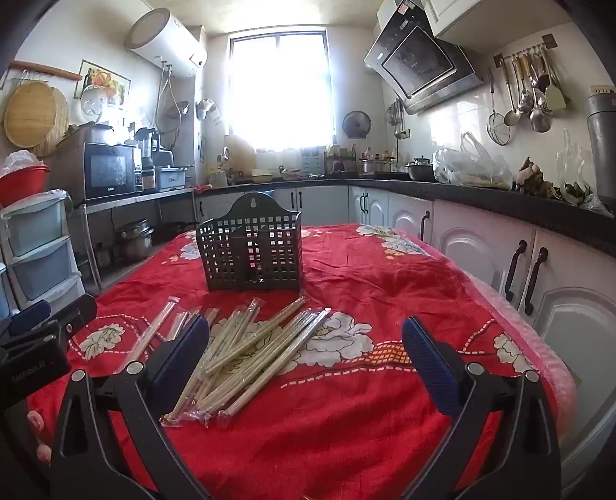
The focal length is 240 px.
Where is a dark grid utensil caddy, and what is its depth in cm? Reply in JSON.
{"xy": [251, 247], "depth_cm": 37.8}
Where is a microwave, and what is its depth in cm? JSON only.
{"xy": [112, 174], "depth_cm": 80.5}
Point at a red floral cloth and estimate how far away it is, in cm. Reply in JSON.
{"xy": [349, 424], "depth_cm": 14.7}
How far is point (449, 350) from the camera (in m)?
0.07
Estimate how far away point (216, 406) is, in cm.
16.3
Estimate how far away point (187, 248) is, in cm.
64.3
